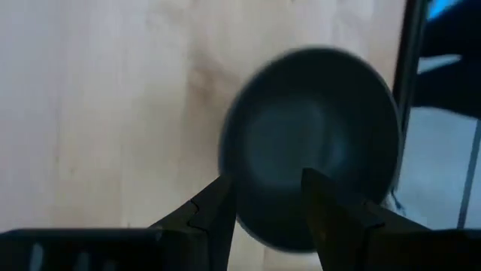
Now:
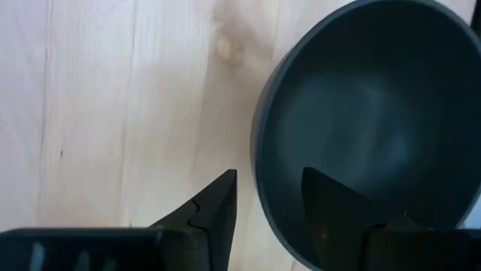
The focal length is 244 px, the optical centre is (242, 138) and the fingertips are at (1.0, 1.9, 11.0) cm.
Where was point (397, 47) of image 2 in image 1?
[332, 81]
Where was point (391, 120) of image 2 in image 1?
[332, 131]
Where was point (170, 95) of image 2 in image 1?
[156, 116]
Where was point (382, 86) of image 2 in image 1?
[322, 108]
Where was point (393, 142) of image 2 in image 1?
[334, 148]
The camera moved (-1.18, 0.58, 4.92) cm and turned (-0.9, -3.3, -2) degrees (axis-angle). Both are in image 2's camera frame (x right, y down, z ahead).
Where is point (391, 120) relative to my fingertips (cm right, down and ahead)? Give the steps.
Same point in image 1: (332, 131)
Lens distortion: small
Without the rotation = (332, 131) rotated by (0.9, 3.3, 2) degrees = (349, 130)
Disparity in x = 349 − 391 = -42 px
Pixels from centre = 349 − 242 = 107 px
Depth = (focal length × move right − pixels from centre × move ahead) / disparity = (244 × (-1.18) − 107 × 4.92) / (-42) = (-287.92 − 526.44) / (-42) = -814.36 / (-42) = 19.4 cm
Right of the camera = (x − centre x) × depth / focal length = (391 − 242) × 19.4 / 244 = 11.8 cm
Down from the camera = (y − centre y) × depth / focal length = (120 − 138) × 19.4 / 244 = -1.4 cm
Offset = (right, down, depth) − fingertips = (11.8, -1.4, 19.4) − (1.0, 1.9, 11.0) = (10.8, -3.3, 8.4) cm
Is that point where the fingertips would close? no
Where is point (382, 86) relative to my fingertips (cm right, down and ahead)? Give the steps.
Same point in image 1: (322, 108)
Lens distortion: small
Without the rotation = (322, 108) rotated by (0.9, 3.3, 2) degrees = (339, 107)
Disparity in x = 339 − 382 = -43 px
Pixels from centre = 339 − 242 = 97 px
Depth = (focal length × move right − pixels from centre × move ahead) / disparity = (244 × (-1.18) − 97 × 4.92) / (-43) = (-287.92 − 477.24) / (-43) = -765.16 / (-43) = 17.8 cm
Right of the camera = (x − centre x) × depth / focal length = (382 − 242) × 17.8 / 244 = 10.2 cm
Down from the camera = (y − centre y) × depth / focal length = (86 − 138) × 17.8 / 244 = -3.8 cm
Offset = (right, down, depth) − fingertips = (10.2, -3.8, 17.8) − (1.0, 1.9, 11.0) = (9.2, -5.7, 6.8) cm
Is that point where the fingertips would close? no
